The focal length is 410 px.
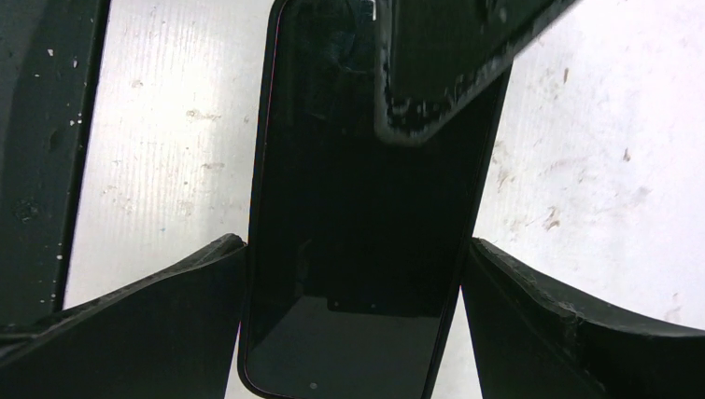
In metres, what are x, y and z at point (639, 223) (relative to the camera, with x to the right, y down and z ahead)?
(0.257, 0.021, 0.354)

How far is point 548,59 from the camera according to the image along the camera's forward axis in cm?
33.2

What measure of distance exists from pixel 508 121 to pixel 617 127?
0.357 ft

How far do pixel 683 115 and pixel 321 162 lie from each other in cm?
39.8

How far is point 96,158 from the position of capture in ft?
0.860

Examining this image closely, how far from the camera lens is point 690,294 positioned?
368 mm

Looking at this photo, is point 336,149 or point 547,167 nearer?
point 336,149

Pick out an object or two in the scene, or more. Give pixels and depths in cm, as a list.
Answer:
- phone case (342, 161): 12.8 cm

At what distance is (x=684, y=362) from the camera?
0.048 metres

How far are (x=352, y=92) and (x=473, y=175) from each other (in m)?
0.046

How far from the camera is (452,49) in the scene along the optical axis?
0.087 metres

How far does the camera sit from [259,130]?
129mm

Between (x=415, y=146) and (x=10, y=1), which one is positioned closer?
(x=415, y=146)

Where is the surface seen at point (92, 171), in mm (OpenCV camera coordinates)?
(-167, -18, 262)

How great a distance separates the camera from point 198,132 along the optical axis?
0.275m

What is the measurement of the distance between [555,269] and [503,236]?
0.057 metres

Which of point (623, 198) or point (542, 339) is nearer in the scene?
point (542, 339)

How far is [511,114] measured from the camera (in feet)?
1.066
